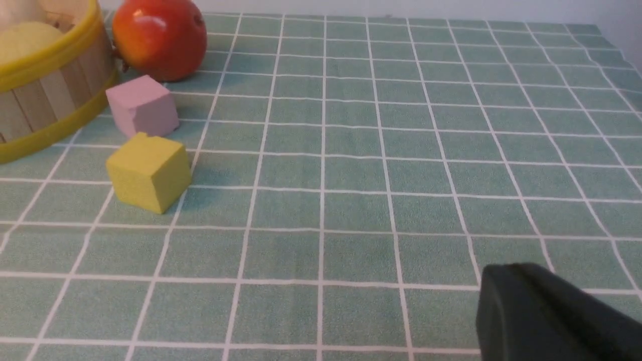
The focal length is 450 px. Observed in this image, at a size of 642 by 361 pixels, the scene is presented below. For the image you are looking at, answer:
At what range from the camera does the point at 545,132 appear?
391 mm

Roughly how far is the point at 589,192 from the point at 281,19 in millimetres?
367

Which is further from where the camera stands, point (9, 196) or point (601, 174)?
point (601, 174)

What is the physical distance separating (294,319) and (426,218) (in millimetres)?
117

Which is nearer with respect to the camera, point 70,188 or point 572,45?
point 70,188

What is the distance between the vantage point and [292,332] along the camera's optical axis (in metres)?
0.24

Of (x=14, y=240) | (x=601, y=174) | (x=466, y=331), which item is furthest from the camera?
(x=601, y=174)

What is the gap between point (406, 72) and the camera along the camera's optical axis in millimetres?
453

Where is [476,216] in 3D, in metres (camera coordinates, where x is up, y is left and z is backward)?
(-0.019, -0.101, -0.315)

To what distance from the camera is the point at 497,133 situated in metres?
0.39

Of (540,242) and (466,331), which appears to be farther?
(540,242)

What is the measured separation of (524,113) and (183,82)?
311 mm

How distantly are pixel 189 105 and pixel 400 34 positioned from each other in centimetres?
25.3

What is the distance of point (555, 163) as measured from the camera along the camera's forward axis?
14.25 inches

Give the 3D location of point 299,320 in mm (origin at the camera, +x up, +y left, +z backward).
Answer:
(-72, 17, -251)

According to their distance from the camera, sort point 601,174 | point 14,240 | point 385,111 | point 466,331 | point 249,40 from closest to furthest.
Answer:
point 466,331 < point 14,240 < point 601,174 < point 385,111 < point 249,40

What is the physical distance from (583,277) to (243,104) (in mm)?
290

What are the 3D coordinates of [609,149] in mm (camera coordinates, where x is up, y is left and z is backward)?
(32, -231, -379)

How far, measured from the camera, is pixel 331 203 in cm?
31.7

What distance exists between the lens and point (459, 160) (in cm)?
35.8

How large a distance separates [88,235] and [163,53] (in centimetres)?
16.7

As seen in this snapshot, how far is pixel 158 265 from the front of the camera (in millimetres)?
272

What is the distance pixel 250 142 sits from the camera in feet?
1.19
